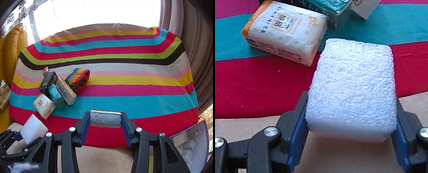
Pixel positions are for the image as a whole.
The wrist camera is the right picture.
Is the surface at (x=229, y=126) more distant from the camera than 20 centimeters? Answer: nope
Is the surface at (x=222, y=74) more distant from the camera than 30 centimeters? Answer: nope
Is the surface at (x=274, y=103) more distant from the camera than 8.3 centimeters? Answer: yep
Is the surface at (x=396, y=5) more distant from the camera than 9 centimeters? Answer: yep
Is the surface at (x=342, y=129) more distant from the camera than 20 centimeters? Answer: nope
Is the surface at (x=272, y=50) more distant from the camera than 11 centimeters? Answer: yep
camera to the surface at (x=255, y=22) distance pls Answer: 16.9 centimeters
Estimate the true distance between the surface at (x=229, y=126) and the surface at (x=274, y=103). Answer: 5.0 centimeters
